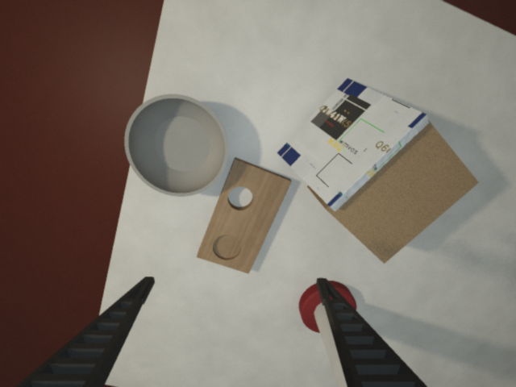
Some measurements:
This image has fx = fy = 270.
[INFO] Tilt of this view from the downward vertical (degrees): 18°
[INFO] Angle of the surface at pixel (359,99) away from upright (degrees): 32°
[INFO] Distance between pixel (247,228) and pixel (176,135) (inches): 6.1 inches
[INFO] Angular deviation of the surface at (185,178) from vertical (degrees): 51°
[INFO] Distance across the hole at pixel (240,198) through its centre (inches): 1.3 inches
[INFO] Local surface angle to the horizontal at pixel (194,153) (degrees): 0°
